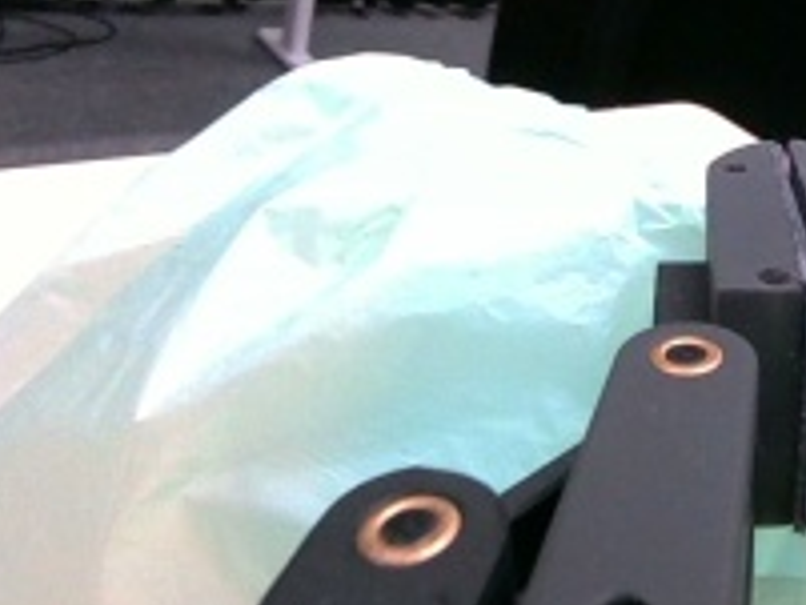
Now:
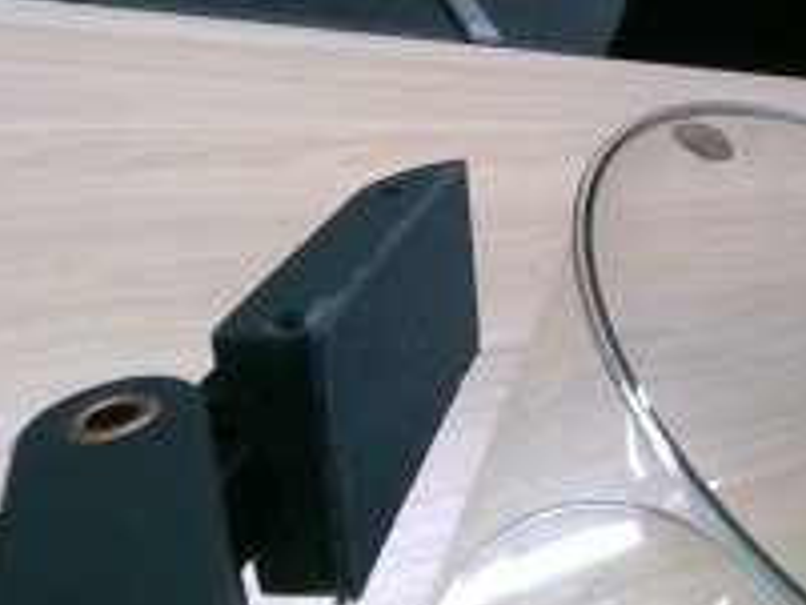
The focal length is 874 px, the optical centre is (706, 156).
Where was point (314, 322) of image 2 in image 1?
on the gripper
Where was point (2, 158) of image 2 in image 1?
out of view
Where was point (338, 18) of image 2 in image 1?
[194, 129]
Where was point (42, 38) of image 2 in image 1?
out of view
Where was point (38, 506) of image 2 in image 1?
on the gripper
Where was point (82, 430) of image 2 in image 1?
on the gripper
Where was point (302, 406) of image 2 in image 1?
on the gripper
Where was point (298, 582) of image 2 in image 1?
on the gripper
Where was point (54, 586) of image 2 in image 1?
on the gripper
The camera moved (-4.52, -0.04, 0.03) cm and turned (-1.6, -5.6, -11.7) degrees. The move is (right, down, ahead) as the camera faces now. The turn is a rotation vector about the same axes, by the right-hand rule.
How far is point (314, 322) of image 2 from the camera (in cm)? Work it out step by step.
Same point in image 1: it moves with the camera, so can't triangulate
Depth ≈ 6.7 cm
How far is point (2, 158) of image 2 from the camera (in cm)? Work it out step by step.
Same point in image 1: out of view, so can't triangulate
Depth ≈ 30.5 cm
